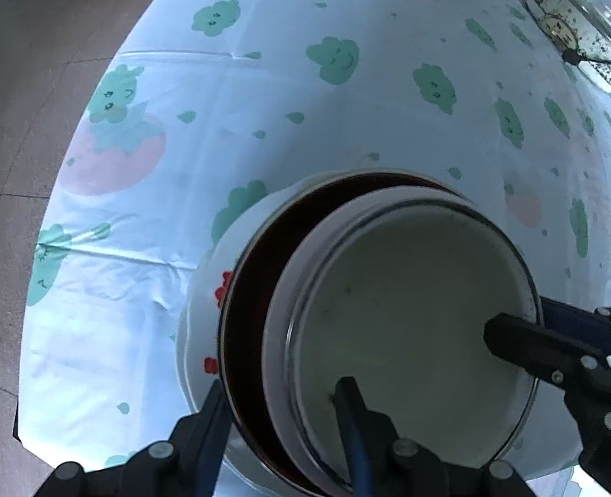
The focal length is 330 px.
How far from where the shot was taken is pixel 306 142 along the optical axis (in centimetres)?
22.4

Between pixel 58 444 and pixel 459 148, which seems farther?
pixel 459 148

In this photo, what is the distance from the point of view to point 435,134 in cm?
24.9

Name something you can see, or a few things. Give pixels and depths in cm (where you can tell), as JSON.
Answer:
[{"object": "electric pot", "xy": [577, 32]}, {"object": "dark red bowl", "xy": [250, 314], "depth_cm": 10.3}, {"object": "white bowl", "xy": [407, 336], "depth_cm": 13.7}]

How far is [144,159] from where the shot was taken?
0.202 meters

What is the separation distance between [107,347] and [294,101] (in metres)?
0.216

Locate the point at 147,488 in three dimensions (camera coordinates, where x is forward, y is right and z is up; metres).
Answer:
(0.052, -0.036, -0.053)

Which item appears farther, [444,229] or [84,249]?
[84,249]

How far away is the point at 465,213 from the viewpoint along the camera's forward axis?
110 millimetres

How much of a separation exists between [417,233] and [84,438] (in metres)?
0.225

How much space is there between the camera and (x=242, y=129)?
21.9 centimetres

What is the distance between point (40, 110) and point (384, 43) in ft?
5.167

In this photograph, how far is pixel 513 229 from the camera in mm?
242

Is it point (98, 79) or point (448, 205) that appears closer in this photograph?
point (448, 205)

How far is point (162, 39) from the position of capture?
23.5 cm

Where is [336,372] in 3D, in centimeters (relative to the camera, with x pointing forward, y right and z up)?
(13.0, 1.4, -5.2)

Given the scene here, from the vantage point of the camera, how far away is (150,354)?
0.559ft

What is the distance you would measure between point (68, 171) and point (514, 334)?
0.285 meters
